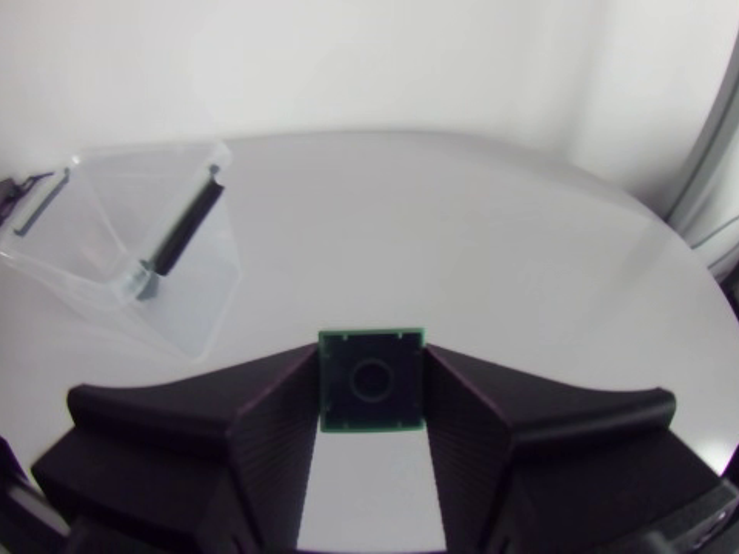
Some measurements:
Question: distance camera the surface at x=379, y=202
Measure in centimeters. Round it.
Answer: About 50 centimeters.

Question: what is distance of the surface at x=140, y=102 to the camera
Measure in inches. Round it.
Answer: About 22 inches.

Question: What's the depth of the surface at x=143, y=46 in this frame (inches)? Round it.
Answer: About 18 inches.

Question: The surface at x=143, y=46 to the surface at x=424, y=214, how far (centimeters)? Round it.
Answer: About 61 centimeters.

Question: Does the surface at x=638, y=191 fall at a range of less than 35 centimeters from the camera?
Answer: No.

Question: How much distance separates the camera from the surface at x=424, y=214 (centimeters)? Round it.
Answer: About 48 centimeters.

